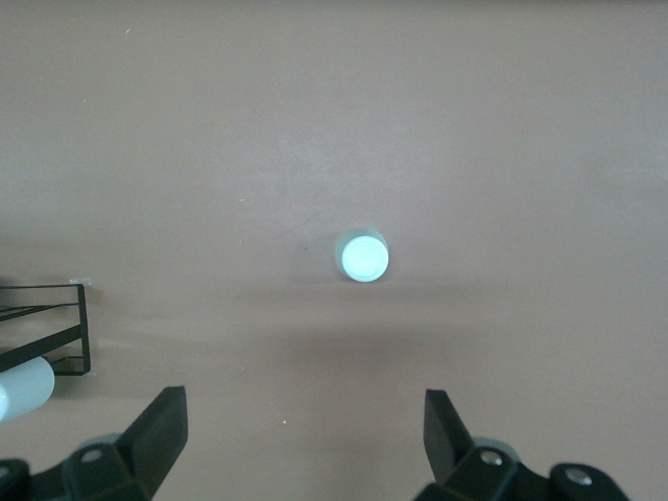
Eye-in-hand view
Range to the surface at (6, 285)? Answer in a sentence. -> The surface at (6, 285) is at a depth of 0.574 m.
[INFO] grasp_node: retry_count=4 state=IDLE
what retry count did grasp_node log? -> It logged a retry count of 4.
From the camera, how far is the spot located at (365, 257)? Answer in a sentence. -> Relative to the camera, the spot located at (365, 257) sits at a depth of 0.483 m.
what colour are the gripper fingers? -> Black
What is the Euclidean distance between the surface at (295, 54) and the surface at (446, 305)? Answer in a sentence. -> From the surface at (295, 54) to the surface at (446, 305) it is 0.402 m.
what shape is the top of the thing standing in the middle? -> Round, like a disc
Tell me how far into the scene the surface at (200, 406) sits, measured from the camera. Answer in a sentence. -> The estimated depth of the surface at (200, 406) from the camera is 0.588 m.
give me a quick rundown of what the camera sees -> A mostly bare surface with a small pale cylindrical object standing near the middle. At the left edge there's a black frame with another pale, rounded object by it. Two dark gripper fingers poke in from the bottom.
